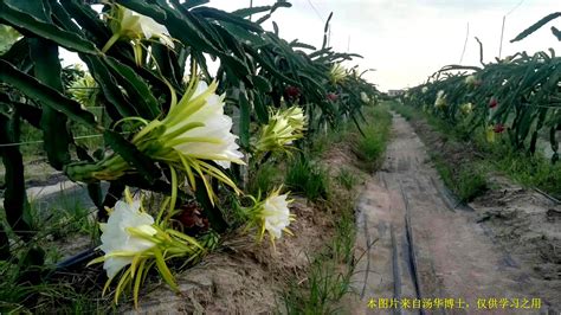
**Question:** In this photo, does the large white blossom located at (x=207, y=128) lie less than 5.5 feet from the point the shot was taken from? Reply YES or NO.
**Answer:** YES

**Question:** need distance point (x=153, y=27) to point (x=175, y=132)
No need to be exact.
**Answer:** Just about 1 foot.

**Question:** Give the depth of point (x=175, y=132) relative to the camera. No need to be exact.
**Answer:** I'd say 4 feet.

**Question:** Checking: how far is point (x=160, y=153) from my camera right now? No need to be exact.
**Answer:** It's roughly 4 feet from the lens.

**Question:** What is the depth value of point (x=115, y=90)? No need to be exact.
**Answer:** Maybe 4 feet.

